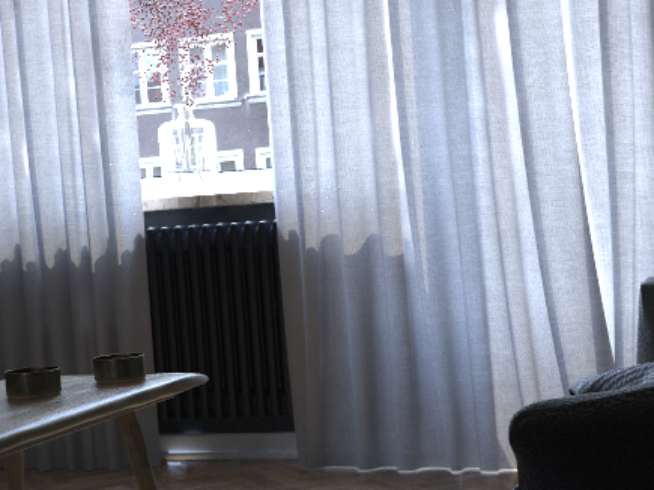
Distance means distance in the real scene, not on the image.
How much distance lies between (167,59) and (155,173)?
380 mm

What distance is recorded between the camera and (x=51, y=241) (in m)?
4.16

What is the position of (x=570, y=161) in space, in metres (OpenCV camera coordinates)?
(0.67, -0.23, 3.64)

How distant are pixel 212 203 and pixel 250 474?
845 millimetres

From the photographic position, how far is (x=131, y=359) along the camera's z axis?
1831mm

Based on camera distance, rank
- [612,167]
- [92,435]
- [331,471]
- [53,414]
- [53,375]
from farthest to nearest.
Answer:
[92,435]
[331,471]
[612,167]
[53,375]
[53,414]

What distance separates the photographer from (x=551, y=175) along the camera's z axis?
11.9ft

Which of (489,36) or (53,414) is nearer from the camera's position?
(53,414)

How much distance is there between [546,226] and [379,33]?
0.72 metres

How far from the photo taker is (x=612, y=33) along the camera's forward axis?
3.57 m

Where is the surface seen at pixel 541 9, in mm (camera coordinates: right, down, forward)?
(585, -638, 3636)

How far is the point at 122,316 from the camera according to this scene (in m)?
4.09

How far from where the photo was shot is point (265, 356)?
4055mm

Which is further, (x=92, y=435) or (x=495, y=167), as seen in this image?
(x=92, y=435)

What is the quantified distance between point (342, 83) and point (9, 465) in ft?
7.03

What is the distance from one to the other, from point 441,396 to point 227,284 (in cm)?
76

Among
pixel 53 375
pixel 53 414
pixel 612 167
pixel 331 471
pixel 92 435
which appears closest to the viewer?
pixel 53 414

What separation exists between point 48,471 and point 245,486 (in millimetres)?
793

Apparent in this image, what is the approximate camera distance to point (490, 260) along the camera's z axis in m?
3.71

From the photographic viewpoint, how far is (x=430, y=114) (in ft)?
12.4

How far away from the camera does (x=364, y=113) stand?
12.6 ft

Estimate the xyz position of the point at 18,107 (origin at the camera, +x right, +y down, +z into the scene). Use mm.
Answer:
(-949, -422, 4174)

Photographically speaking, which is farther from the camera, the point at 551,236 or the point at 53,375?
the point at 551,236
